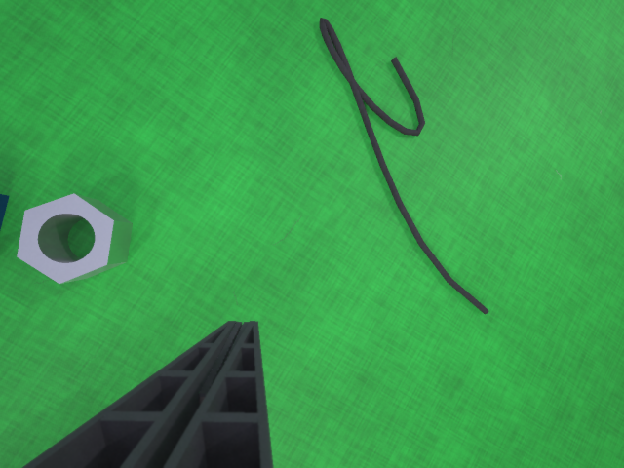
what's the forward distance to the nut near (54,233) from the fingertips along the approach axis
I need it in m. ~0.040 meters
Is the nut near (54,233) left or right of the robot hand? Left
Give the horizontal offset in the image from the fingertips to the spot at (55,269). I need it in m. Left 0.098 meters
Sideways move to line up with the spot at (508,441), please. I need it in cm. Right 16.7 centimeters
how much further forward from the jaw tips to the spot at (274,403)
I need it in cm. ~4.3 centimeters
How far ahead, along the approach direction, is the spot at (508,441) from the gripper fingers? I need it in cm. ~6.3 centimeters
